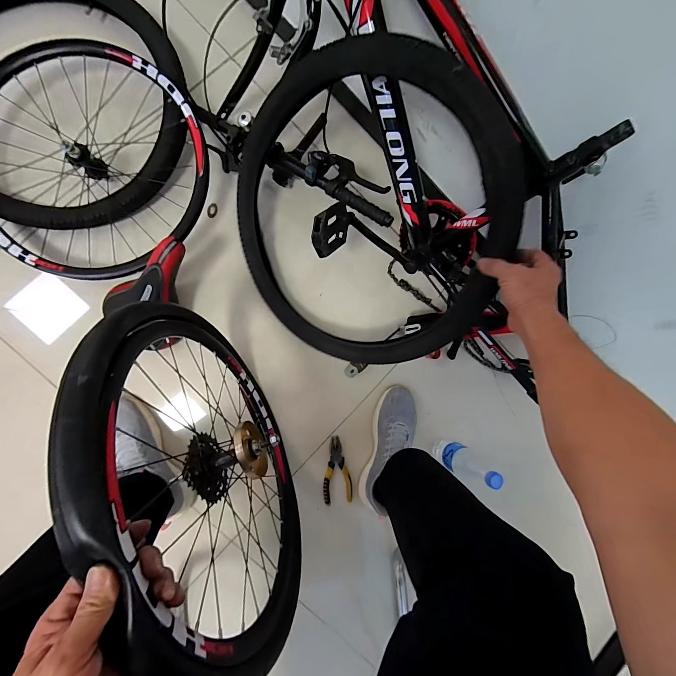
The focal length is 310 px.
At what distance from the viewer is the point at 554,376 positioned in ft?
1.067

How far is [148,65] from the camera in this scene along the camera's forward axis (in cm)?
61.5

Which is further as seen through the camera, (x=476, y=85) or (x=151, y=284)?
(x=151, y=284)

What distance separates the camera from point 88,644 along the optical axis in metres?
0.227

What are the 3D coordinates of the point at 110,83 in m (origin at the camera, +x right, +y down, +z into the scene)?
(-0.455, -0.509, 0.625)

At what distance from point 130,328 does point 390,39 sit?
0.510 m

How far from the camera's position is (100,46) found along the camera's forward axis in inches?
23.54

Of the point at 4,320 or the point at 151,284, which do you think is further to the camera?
the point at 4,320

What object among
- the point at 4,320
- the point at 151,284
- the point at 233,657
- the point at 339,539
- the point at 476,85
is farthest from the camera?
the point at 339,539

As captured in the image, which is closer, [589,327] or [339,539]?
[589,327]

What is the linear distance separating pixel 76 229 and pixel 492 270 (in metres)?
0.783

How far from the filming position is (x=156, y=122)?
0.665m

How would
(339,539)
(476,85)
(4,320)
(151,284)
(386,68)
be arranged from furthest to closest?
(339,539)
(4,320)
(151,284)
(386,68)
(476,85)

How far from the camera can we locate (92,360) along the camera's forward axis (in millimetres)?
315

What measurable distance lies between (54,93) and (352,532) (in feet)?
4.191

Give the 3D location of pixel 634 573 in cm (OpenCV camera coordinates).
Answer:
(19.8, 15.6, 20.8)

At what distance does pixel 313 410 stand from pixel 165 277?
42.2cm

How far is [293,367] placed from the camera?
72.9cm

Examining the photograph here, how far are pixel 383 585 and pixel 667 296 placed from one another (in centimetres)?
90.4

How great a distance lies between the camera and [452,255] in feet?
2.158

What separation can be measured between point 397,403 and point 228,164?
0.653 meters

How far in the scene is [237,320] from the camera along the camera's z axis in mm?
734

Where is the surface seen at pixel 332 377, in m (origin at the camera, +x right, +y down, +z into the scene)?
(-0.012, 0.095, 0.744)
